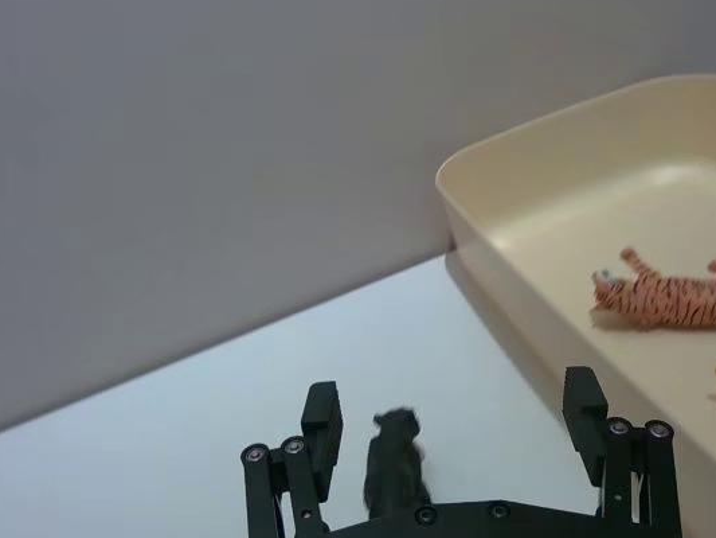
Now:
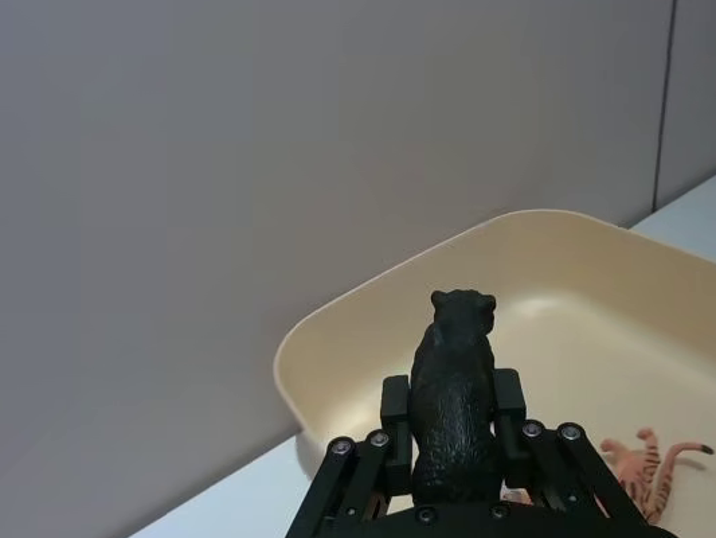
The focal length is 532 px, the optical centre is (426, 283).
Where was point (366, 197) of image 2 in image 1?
[514, 52]
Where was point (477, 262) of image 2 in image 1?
[611, 125]
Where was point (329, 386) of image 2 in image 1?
[472, 211]
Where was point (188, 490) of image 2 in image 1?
[360, 281]
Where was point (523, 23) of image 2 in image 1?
out of view
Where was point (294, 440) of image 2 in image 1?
[444, 259]
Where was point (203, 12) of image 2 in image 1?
out of view
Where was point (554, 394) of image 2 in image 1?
[669, 237]
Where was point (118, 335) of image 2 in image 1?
[325, 141]
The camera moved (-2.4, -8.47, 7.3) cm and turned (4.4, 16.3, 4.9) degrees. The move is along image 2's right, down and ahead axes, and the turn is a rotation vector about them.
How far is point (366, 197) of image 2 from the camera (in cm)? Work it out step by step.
Match in image 1: (514, 52)
Lens distortion: small
With the camera's turn undone = (514, 52) rotated by (-4.4, -16.3, -4.9) degrees = (344, 99)
Parallax in y = 99 - 197 = -98 px
Pixels from centre = 99 - 283 = -184 px
Depth = (focal length * move down - pixels from centre * move ahead) / parallax = (532 * (-8.47) - (-184) * 7.3) / (-98) = (-4506.04 - (-1343.2)) / (-98) = -3162.84 / (-98) = 32.3 cm
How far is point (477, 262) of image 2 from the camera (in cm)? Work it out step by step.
Match in image 1: (611, 125)
Lens distortion: small
With the camera's turn undone = (611, 125) rotated by (-4.4, -16.3, -4.9) degrees = (440, 168)
Parallax in y = 168 - 262 = -94 px
Pixels from centre = 168 - 283 = -115 px
Depth = (focal length * move down - pixels from centre * move ahead) / parallax = (532 * (-8.47) - (-115) * 7.3) / (-94) = (-4506.04 - (-839.5)) / (-94) = -3666.54 / (-94) = 39.0 cm
